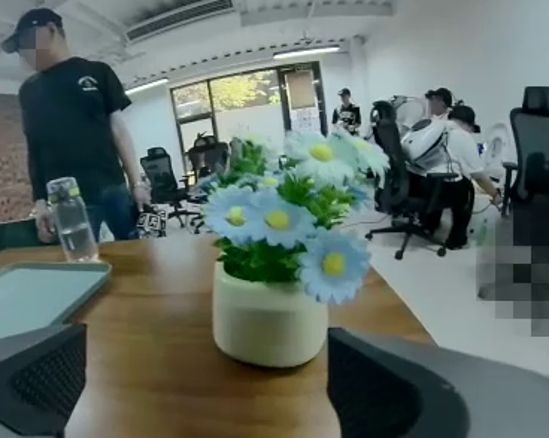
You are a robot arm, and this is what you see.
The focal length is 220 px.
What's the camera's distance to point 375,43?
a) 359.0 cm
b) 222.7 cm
a

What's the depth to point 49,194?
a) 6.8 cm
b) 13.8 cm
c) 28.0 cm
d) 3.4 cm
c

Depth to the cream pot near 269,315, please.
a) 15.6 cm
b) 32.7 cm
a

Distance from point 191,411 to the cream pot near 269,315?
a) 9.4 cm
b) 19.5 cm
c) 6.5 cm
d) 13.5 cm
a

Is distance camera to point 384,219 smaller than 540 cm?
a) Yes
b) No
a

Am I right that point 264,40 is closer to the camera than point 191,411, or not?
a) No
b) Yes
a

